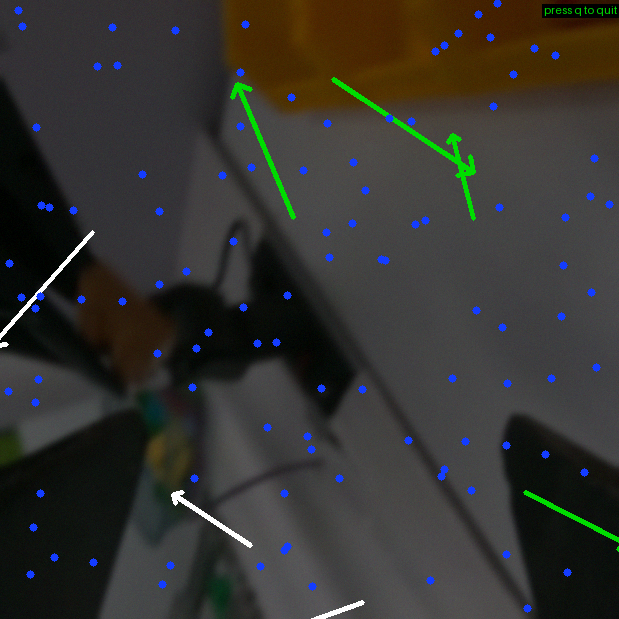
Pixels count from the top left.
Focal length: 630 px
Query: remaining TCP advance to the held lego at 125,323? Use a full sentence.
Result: Projected onto the approach axis, the distance from the fingertips to the held lego at 125,323 comes to 6.3 cm.
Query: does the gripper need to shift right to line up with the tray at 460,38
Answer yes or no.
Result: yes
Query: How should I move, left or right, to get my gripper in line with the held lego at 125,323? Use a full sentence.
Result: In this image, the held lego at 125,323 sits on the gripper's left.
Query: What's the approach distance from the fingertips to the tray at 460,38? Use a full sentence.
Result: The along-axis distance from the fingertips to the tray at 460,38 works out to 24.6 cm.
